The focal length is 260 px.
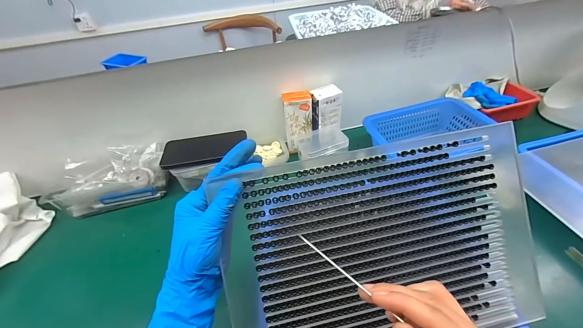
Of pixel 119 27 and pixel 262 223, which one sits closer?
pixel 262 223

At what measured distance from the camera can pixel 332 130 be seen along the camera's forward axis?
543mm

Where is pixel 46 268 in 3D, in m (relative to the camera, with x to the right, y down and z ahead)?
(-0.414, 0.176, 0.432)

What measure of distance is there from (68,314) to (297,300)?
381 mm

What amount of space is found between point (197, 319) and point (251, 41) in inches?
69.22

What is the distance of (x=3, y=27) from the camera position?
144.8 cm

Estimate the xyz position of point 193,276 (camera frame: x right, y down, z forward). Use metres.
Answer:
(-0.089, 0.102, 0.232)

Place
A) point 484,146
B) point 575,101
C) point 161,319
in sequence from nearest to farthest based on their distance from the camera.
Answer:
point 161,319, point 484,146, point 575,101

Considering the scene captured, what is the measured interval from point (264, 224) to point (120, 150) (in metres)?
0.372

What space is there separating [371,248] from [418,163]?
103mm

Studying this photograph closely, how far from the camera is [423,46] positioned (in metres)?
0.524

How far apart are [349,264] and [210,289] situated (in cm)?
14.2

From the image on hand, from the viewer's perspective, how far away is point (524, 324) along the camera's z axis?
281 millimetres

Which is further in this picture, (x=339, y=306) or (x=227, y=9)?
(x=227, y=9)

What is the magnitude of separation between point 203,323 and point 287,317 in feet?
0.268

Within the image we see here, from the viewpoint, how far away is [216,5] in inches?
69.63

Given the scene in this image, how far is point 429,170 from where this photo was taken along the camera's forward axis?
0.890 ft

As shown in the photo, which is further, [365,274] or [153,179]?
[153,179]

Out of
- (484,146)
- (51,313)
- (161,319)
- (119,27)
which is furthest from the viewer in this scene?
(119,27)

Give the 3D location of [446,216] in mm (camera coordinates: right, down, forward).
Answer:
(167, 56, 275)

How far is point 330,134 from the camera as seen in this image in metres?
0.544

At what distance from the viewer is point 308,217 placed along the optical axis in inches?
10.14

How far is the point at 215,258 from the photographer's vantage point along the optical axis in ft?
0.781
